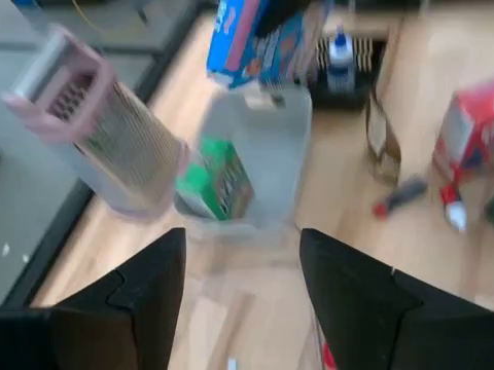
Query: Would shifting the gripper slightly leftward, as seen by the camera, bring it nearer to the metal grater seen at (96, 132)?
Result: yes
Query: A horizontal scan of the image sees the green packet seen at (215, 189) before the metal grater. At which edge, right or left, does the scan finish?
Result: left
